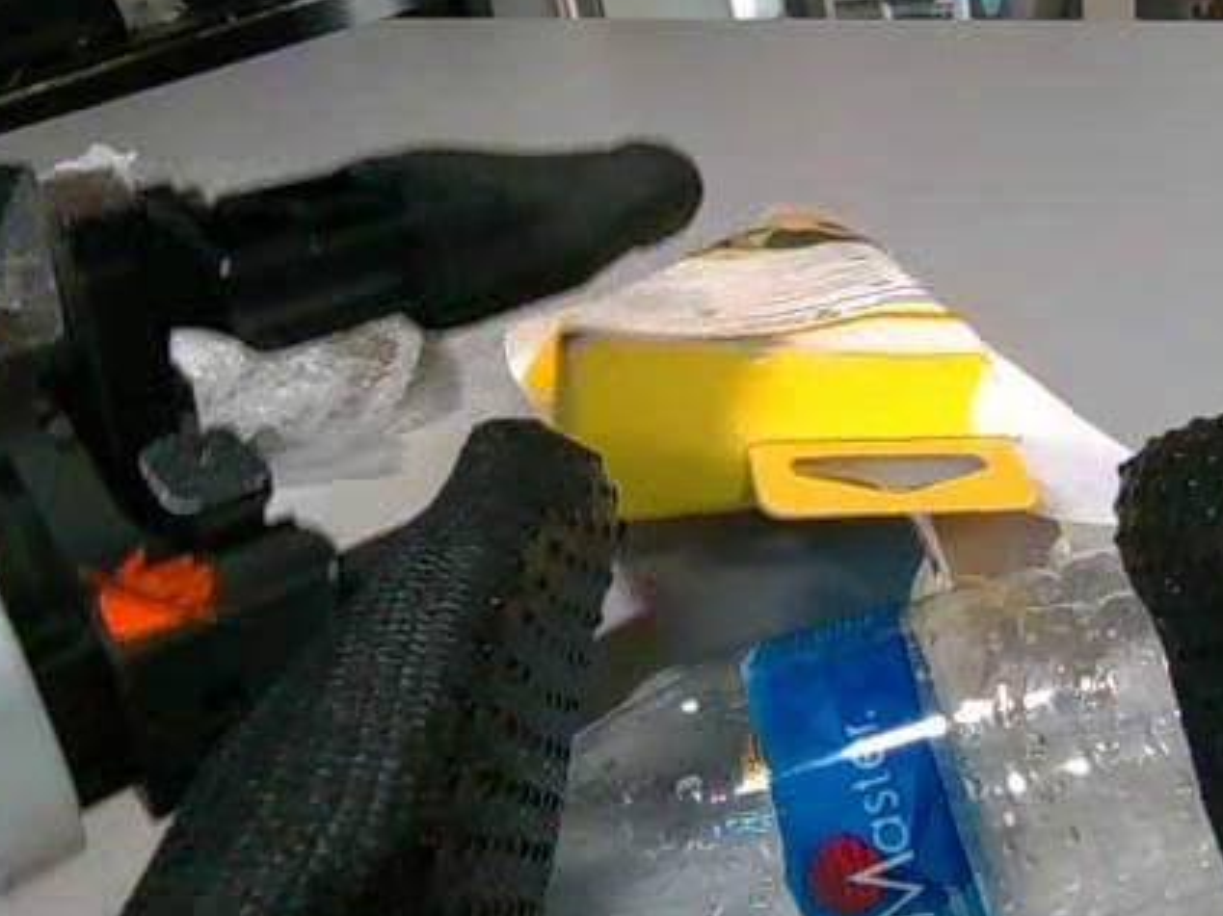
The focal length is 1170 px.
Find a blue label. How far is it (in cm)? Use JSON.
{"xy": [848, 732], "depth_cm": 15.8}
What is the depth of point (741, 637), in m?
0.239
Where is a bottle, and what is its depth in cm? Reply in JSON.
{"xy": [889, 793], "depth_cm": 15.4}
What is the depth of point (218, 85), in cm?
92.9
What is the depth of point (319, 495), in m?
0.322
